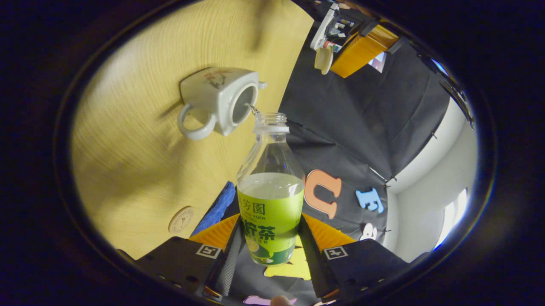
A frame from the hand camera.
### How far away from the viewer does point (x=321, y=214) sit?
68.5 centimetres.

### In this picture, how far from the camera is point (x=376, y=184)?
106.1 centimetres.

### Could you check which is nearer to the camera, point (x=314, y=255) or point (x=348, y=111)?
Point (x=314, y=255).

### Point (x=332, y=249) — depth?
6.3 centimetres.

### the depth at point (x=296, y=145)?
90.8 centimetres.

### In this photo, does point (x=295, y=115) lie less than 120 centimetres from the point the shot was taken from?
Yep.

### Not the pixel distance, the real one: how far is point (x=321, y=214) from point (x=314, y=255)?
72.8 centimetres.

